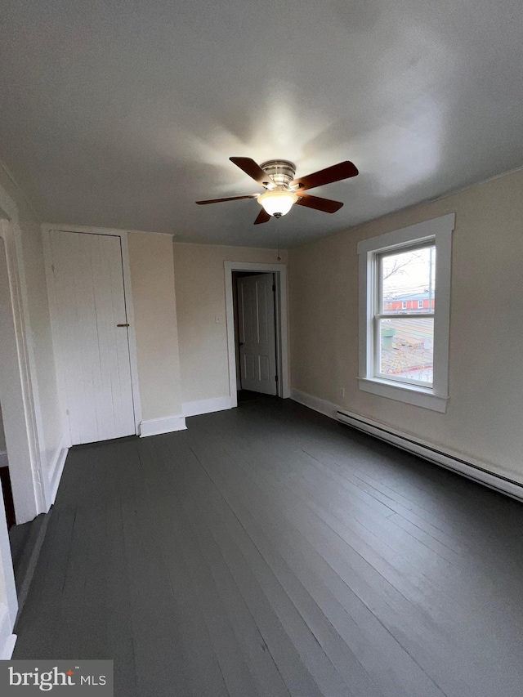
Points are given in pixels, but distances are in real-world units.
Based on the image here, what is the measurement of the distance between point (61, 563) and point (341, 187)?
3.11 meters

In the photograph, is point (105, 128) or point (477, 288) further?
point (477, 288)

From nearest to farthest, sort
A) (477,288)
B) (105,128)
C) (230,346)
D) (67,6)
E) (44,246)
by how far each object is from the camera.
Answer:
1. (67,6)
2. (105,128)
3. (477,288)
4. (44,246)
5. (230,346)

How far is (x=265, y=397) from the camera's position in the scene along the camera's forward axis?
5.26 metres

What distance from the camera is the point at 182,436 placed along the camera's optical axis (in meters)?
3.69

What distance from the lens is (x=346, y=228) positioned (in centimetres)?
370

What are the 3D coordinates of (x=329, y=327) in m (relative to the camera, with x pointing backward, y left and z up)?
(-4.21, -0.90, 0.28)

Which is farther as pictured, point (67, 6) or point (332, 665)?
point (332, 665)

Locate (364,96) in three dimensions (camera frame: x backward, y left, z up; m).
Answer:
(-1.42, -0.46, 1.13)

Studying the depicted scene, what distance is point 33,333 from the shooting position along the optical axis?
7.99 feet

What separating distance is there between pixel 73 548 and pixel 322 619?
1.52 m

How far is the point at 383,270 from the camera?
3457mm

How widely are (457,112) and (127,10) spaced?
4.90 ft

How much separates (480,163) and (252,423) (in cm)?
333

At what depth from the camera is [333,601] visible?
1545 mm

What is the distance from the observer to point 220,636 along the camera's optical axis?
4.56ft

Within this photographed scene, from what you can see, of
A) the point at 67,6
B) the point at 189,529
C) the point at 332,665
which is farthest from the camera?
the point at 189,529

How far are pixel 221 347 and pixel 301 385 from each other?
1383mm

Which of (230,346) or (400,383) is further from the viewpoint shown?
(230,346)

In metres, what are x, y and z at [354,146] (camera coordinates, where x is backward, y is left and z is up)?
(-1.85, -0.54, 1.17)

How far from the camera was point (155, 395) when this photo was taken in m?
3.79

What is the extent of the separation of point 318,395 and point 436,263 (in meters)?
2.38

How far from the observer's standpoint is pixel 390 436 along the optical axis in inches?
129
